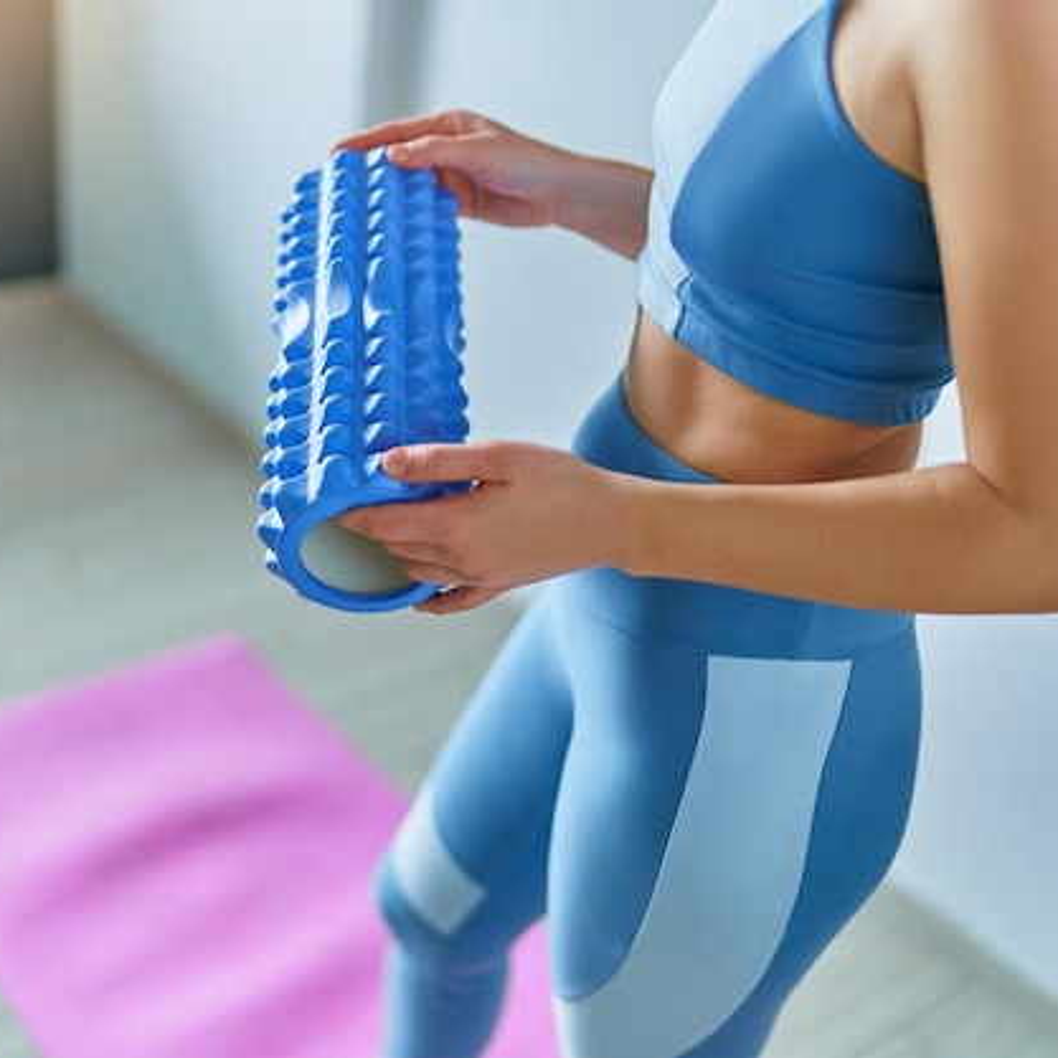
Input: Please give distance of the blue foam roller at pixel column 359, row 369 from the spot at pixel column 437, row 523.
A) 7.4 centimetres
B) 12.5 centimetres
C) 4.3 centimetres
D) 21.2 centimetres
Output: B) 12.5 centimetres
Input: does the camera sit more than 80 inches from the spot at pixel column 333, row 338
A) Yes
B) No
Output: B) No
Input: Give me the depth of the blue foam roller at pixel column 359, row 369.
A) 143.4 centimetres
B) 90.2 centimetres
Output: A) 143.4 centimetres
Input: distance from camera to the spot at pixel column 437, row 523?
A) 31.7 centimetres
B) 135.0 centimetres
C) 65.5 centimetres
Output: B) 135.0 centimetres
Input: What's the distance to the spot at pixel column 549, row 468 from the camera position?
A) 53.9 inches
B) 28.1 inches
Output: A) 53.9 inches
